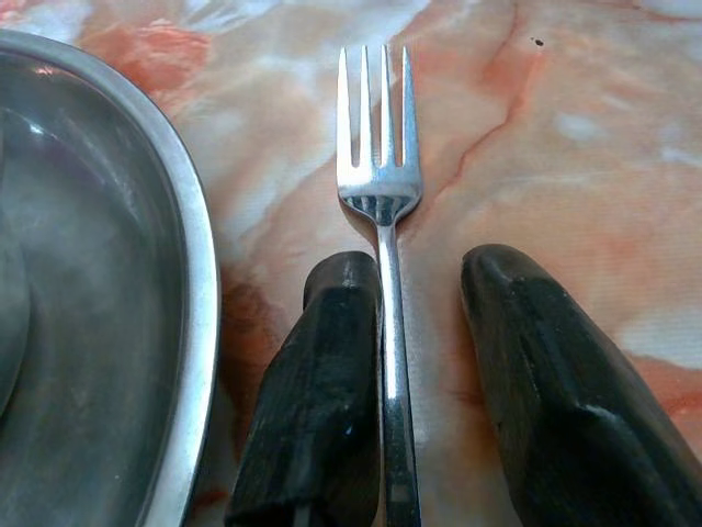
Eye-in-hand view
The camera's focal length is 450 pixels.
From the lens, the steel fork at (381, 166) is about 12.3 centimetres away.
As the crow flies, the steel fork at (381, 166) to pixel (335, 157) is 1.4 centimetres.
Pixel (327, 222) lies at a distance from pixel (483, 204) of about 4.1 centimetres.
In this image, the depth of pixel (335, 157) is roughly 12.7 centimetres.
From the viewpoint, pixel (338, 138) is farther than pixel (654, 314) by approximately 3.0 centimetres.
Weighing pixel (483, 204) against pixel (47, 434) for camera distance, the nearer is pixel (47, 434).
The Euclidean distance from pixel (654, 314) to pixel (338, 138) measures 9.1 centimetres.
